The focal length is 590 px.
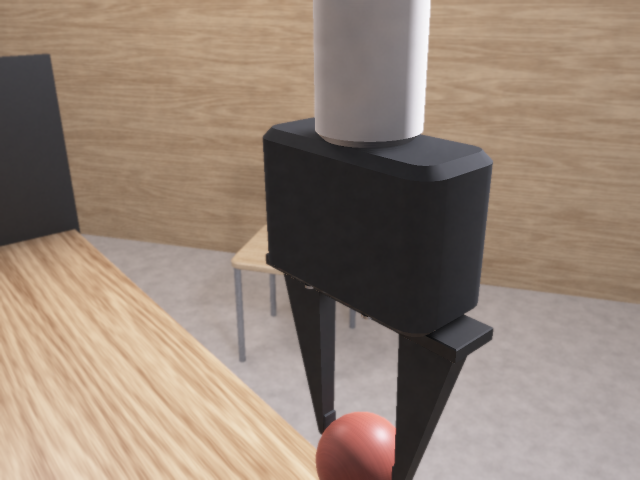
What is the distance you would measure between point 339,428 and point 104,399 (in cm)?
68.2

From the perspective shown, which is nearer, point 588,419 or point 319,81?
point 319,81

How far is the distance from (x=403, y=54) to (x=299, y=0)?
280.6 centimetres

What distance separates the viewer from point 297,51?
9.463ft

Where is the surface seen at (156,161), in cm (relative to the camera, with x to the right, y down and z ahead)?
(-92.1, -44.2, 333.9)

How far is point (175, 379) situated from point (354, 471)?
692 millimetres

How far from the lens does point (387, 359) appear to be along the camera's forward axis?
247.0 centimetres

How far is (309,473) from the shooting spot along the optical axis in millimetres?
735

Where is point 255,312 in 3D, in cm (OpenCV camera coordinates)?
(-30.7, 34.5, 281.7)

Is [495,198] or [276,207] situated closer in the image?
[276,207]

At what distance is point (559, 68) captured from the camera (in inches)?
102.38

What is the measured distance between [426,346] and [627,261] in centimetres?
299.3

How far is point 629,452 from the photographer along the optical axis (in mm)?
1986

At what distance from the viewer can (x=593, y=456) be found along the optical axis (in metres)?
1.97

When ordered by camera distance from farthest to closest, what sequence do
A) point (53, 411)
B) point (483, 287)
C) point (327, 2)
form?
point (483, 287) → point (53, 411) → point (327, 2)

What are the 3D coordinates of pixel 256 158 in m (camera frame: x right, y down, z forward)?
(-0.339, -0.435, 3.164)

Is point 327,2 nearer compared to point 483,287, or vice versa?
point 327,2

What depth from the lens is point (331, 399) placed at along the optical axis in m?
0.30

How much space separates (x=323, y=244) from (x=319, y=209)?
14 millimetres

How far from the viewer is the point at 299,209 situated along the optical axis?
0.773 feet

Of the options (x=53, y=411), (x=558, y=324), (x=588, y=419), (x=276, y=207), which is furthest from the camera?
(x=558, y=324)

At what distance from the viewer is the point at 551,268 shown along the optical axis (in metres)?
2.96

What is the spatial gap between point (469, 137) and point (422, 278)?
275.1 centimetres
